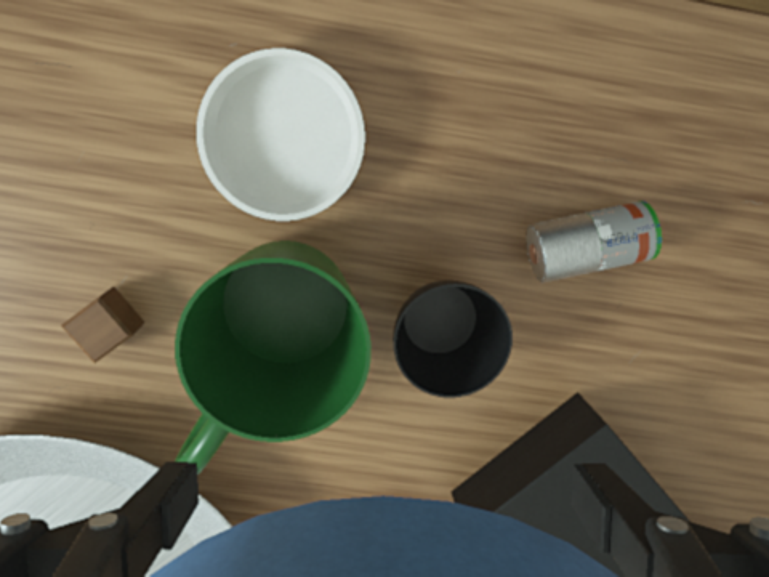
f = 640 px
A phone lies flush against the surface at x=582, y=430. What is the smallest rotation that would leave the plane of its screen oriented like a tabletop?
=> 90°
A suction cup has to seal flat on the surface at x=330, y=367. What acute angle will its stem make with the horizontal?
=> 5°
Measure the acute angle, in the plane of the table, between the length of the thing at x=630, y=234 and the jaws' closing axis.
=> 11°
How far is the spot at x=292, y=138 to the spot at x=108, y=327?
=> 0.11m
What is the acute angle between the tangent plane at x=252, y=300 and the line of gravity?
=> 90°
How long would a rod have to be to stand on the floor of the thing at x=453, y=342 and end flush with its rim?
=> 0.03m
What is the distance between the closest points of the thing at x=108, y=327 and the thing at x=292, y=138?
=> 0.07m
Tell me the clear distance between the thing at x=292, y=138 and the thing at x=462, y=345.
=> 0.05m
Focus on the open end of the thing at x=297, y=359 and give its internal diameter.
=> 0.07m
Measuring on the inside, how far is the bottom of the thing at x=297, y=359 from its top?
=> 0.06m
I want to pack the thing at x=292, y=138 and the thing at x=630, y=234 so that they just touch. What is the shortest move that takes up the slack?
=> 0.08m
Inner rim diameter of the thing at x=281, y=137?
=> 0.06m
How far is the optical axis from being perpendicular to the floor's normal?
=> 75°
